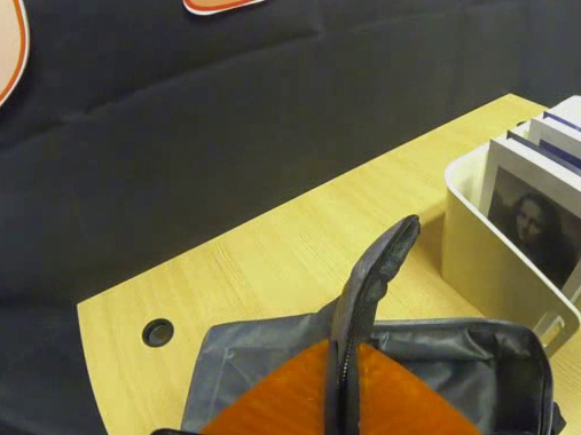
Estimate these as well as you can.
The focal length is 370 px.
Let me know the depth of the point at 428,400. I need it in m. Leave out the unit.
0.094
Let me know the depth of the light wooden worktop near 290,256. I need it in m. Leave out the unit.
0.585
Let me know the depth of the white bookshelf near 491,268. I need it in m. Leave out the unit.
0.364
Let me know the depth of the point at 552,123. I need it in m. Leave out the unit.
0.323
